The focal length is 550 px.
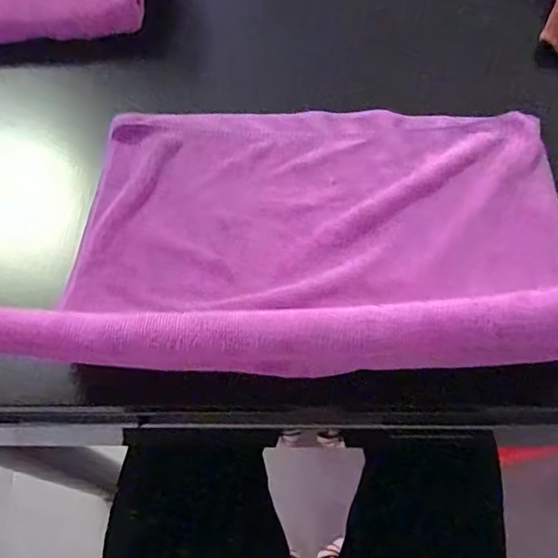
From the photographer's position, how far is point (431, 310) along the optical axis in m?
0.206

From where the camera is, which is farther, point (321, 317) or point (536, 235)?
point (536, 235)

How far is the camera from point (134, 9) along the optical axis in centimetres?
48.2

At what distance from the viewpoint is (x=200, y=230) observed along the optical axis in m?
0.390

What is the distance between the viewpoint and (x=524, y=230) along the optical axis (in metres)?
0.378

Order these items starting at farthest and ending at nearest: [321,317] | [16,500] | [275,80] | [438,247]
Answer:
[275,80] > [16,500] > [438,247] > [321,317]

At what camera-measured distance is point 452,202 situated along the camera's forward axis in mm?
386

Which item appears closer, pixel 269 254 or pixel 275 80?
pixel 269 254

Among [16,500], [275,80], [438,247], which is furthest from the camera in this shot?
[275,80]

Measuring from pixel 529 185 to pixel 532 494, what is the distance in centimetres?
86.1

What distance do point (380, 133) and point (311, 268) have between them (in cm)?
13.0

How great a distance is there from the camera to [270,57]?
244.5 cm

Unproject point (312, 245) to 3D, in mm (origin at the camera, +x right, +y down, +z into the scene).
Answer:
(24, -23, 380)

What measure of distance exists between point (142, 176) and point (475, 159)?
24.7 cm

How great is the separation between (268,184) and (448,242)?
136mm

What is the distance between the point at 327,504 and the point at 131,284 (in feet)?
2.594

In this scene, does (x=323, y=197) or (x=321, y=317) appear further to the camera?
(x=323, y=197)

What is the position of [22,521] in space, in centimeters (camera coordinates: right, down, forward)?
(-49.6, 47.0, 106.3)

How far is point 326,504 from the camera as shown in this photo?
101.6 cm

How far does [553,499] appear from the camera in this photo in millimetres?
1005

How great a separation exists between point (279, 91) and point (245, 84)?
0.161 metres

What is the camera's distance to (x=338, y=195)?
1.306ft

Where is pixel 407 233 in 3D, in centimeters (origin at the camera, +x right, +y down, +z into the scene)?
(9.0, -3.1, 37.9)
